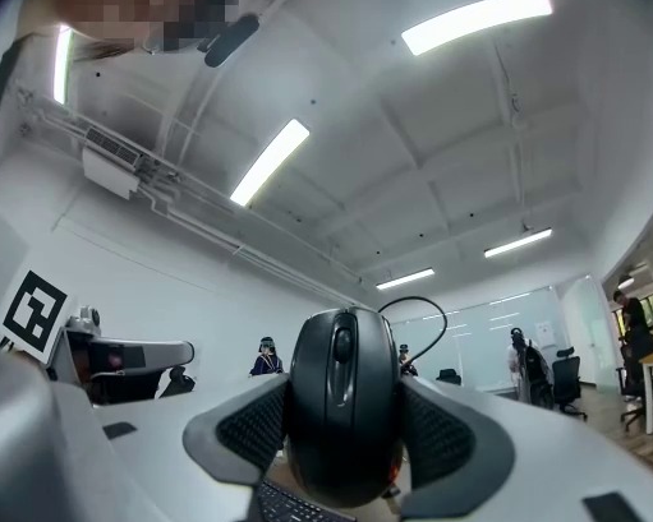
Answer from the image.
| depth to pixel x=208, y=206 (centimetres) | 293 |
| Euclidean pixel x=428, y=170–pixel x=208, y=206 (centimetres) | 339 |
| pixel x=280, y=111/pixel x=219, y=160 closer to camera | pixel x=280, y=111 |
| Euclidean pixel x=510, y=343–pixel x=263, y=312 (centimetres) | 454 |
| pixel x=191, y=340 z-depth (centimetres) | 227 |
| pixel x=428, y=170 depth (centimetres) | 240 |
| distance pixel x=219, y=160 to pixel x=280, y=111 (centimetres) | 114 |
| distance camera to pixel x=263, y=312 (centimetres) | 324 |
